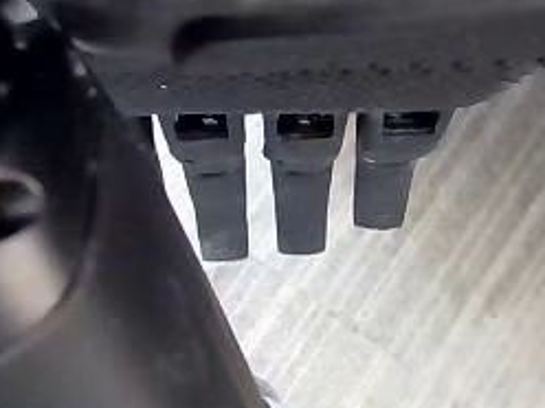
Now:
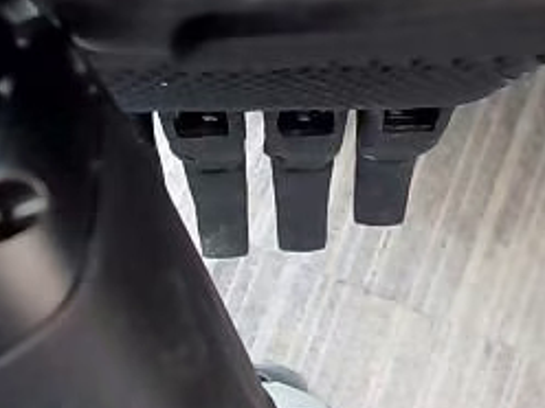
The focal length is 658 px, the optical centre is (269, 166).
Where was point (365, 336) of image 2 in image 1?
[344, 372]
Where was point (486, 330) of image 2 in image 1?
[457, 392]
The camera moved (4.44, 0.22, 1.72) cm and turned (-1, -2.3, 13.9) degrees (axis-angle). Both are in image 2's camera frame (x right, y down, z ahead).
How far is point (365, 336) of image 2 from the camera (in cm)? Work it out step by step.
In image 1: (344, 372)
Lens distortion: small
Corrected for the turn = (344, 372) rotated by (1, 2.3, -13.9) degrees = (416, 334)
Parallax in x = 416 - 365 = 51 px
Pixels from centre = 416 - 269 = 147 px
Depth = (focal length · move right - pixels from centre · move ahead) / parallax = (658 · 4.44 - 147 · 1.72) / 51 = (2921.52 - 252.84) / 51 = 2668.68 / 51 = 52.3 cm
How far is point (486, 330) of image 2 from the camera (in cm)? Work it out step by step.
In image 1: (457, 392)
Lens distortion: small
Corrected for the turn = (457, 392) rotated by (1, 2.3, -13.9) degrees = (533, 327)
Parallax in x = 533 - 486 = 47 px
Pixels from centre = 533 - 269 = 264 px
Depth = (focal length · move right - pixels from centre · move ahead) / parallax = (658 · 4.44 - 264 · 1.72) / 47 = (2921.52 - 454.08) / 47 = 2467.44 / 47 = 52.5 cm
